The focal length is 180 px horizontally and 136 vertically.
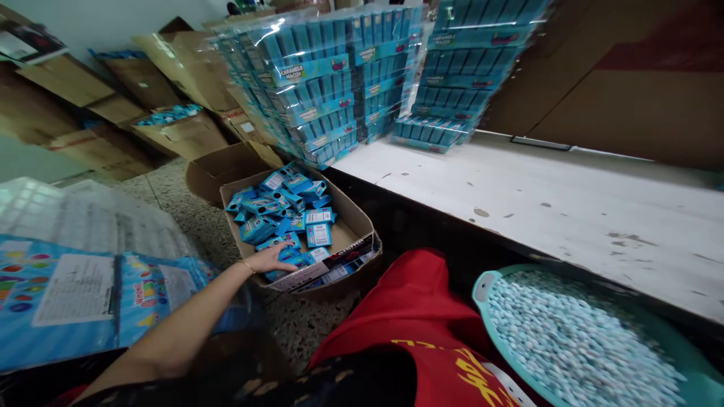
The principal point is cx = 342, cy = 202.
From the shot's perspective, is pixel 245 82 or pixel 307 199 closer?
pixel 245 82

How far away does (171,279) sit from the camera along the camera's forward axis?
0.57 metres

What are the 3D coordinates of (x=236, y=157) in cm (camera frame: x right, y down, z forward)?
(-68.7, -39.2, 114.7)

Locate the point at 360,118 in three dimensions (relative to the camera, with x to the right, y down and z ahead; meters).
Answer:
(0.062, -0.377, 0.596)

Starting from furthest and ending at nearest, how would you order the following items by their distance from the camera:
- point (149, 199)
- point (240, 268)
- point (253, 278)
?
point (149, 199) > point (253, 278) > point (240, 268)

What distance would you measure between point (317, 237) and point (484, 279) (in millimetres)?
455

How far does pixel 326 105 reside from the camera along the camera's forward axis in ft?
1.51

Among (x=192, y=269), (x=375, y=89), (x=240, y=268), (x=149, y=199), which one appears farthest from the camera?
(x=149, y=199)

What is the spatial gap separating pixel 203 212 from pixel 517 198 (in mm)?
1969

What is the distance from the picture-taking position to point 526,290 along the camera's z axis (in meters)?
0.38

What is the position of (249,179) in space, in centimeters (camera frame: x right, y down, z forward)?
(-37.4, -12.4, 71.0)

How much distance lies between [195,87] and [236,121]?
15.15 inches

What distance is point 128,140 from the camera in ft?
5.66

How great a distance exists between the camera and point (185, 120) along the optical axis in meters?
1.48

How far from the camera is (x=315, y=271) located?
446 mm

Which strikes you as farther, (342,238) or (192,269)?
(192,269)

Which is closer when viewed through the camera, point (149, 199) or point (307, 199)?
point (307, 199)

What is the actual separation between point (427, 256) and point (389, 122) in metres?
0.65

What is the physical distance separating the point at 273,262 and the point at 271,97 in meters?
0.50

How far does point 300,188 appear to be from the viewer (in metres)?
0.59

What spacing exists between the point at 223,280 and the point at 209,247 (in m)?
1.22

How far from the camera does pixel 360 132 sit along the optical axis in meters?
0.64

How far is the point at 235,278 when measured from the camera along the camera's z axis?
1.040 feet
